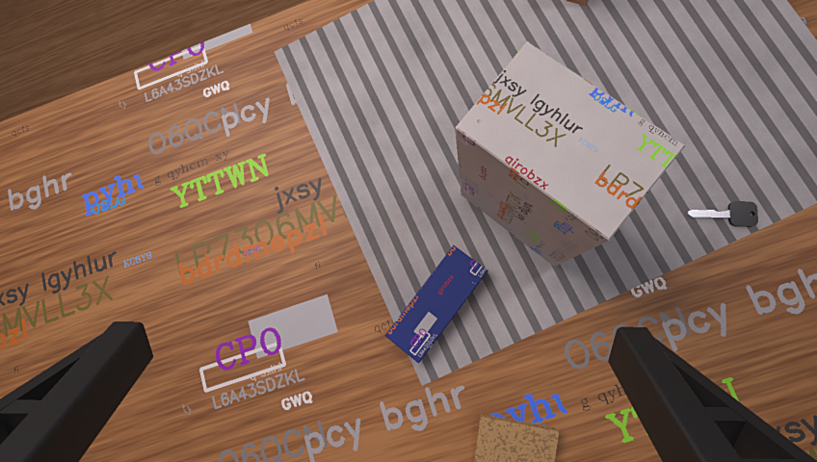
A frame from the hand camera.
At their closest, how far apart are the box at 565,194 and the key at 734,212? 0.065 meters
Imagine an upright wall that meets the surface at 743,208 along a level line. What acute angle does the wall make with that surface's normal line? 0°
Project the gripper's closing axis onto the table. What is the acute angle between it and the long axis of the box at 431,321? 53°
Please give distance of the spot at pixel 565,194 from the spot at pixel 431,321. 0.174 meters
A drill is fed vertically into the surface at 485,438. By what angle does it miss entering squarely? 11°
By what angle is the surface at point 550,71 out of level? 0°
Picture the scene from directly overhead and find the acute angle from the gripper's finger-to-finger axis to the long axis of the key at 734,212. 2°
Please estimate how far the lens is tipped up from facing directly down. 12°
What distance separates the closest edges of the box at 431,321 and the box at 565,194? 0.037 meters
